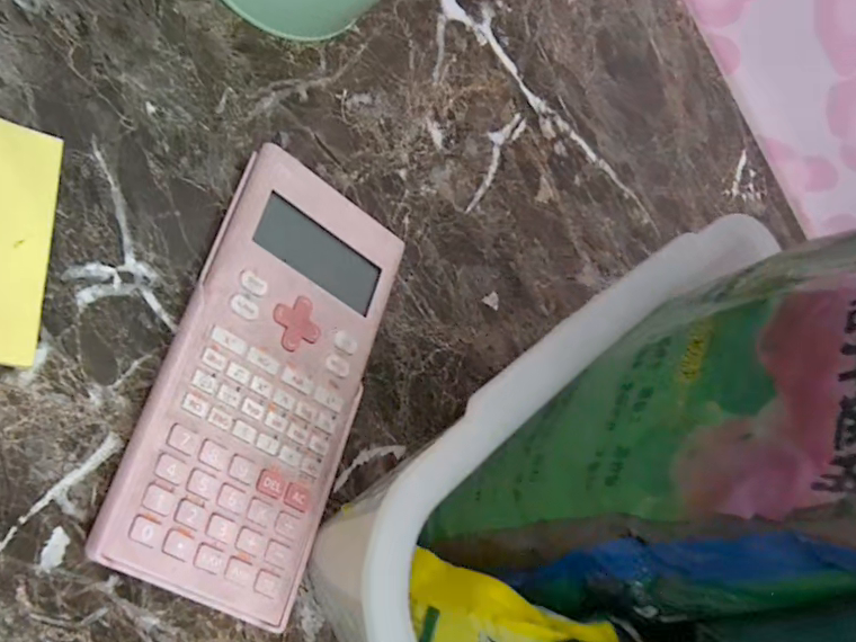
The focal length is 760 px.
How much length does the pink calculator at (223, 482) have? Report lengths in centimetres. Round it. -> about 16 cm
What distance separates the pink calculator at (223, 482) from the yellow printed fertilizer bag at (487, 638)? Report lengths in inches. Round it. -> about 4 in
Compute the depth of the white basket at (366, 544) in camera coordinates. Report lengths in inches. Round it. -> about 8 in
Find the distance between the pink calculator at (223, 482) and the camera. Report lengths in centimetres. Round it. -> about 27 cm
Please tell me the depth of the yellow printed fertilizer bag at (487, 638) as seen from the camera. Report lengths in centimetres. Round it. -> about 21 cm
